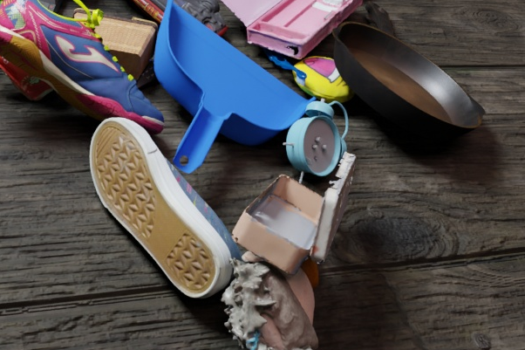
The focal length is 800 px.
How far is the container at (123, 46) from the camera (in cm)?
104.2
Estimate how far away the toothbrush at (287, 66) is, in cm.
112.1
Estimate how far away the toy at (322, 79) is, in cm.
112.0
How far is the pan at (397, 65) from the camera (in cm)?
116.4
